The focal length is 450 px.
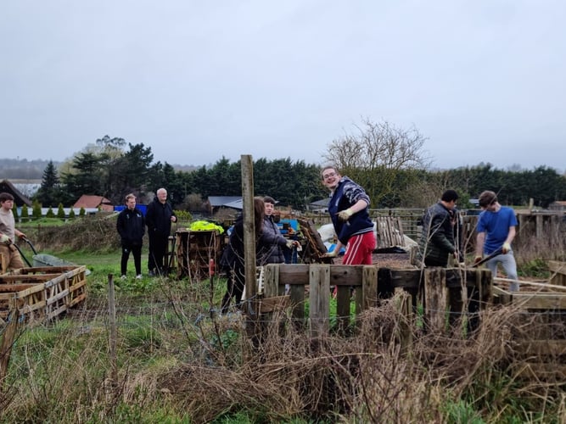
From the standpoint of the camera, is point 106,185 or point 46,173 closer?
point 106,185

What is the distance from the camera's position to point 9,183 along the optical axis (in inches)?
2412

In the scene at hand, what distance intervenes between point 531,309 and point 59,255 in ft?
63.5

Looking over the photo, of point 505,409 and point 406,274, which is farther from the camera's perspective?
point 406,274

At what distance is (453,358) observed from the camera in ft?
10.3

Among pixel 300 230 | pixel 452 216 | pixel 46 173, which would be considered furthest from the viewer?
pixel 46 173

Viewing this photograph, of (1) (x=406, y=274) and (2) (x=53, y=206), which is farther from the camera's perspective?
(2) (x=53, y=206)

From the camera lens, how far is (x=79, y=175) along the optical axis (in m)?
48.8

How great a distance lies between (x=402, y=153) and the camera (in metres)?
24.0

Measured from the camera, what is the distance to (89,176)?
48.2m

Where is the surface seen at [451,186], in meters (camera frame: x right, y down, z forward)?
(10.54, -1.62, 28.36)

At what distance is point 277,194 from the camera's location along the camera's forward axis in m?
42.4

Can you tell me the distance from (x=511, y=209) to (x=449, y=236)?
126 cm

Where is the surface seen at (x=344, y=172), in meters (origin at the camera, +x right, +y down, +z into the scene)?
(3.21, -2.07, 23.79)

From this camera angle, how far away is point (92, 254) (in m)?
18.9

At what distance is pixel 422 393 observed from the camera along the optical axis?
8.53 feet

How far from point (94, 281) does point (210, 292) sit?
21.3 feet

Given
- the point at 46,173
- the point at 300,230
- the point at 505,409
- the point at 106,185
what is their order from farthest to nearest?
1. the point at 46,173
2. the point at 106,185
3. the point at 300,230
4. the point at 505,409

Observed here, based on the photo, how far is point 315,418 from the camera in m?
3.16

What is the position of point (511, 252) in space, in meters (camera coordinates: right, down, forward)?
(3.14, 0.55, 6.21)

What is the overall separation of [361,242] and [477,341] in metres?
2.21

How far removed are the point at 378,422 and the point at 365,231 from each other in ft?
9.71

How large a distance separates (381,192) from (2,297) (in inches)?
809
